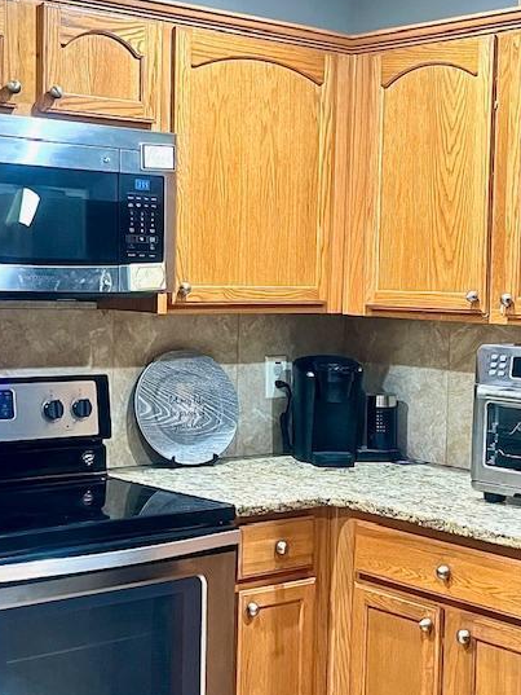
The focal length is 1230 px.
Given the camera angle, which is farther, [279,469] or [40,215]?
[279,469]

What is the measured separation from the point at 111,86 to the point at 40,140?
27cm

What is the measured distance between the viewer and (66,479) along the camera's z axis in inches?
124

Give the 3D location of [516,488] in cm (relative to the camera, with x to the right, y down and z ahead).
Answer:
(62, 34, 300)

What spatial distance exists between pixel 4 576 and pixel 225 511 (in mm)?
579

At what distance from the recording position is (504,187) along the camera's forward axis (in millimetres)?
3104

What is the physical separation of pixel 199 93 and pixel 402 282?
75cm

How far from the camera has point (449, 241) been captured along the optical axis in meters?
3.24

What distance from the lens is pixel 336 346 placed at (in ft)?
12.9

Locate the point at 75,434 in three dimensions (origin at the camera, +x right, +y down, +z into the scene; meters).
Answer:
(-0.48, 0.22, 3.19)

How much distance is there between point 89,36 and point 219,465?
1228 millimetres

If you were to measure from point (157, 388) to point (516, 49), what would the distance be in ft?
4.32

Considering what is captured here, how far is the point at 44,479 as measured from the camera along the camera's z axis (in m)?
3.12

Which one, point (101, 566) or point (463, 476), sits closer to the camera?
point (101, 566)

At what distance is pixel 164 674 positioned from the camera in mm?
2831

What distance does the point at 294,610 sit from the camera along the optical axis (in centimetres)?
313

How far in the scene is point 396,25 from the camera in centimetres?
378

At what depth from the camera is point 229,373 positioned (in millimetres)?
3623

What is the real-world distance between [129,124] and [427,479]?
48.7 inches

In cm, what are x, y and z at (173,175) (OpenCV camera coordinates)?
(-22, -44, 312)

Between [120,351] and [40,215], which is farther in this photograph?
[120,351]
